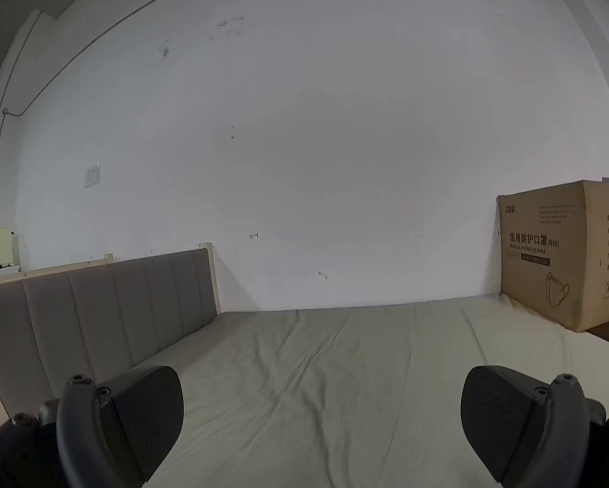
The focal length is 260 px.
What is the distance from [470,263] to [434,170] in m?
0.493

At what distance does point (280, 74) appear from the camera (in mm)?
1234

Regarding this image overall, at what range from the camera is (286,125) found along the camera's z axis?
124.4cm

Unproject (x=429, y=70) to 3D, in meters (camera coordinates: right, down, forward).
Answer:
(0.650, -0.936, 1.069)

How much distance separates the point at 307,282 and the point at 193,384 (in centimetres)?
76.4

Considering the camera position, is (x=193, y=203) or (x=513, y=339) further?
(x=193, y=203)

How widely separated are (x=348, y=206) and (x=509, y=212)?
2.618 feet

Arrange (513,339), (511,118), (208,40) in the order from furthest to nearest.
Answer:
1. (208,40)
2. (511,118)
3. (513,339)

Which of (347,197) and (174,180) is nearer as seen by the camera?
(347,197)

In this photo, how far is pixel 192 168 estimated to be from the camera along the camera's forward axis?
4.448 ft

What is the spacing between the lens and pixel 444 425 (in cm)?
35.3

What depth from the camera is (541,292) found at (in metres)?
0.715

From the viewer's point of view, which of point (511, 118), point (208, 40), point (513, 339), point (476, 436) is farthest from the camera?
point (208, 40)

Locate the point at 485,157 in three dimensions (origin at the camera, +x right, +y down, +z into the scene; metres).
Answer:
(0.909, -0.448, 1.050)

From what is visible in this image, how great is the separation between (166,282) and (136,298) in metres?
0.175

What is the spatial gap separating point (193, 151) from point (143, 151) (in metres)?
0.427

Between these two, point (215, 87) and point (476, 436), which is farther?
point (215, 87)

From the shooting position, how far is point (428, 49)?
41.60 inches

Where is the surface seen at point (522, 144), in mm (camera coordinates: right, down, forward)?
(1164, -551, 987)

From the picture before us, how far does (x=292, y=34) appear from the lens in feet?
3.967

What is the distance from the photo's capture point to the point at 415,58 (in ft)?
3.540

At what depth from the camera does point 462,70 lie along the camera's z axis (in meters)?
1.024

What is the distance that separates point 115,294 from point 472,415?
0.923 meters
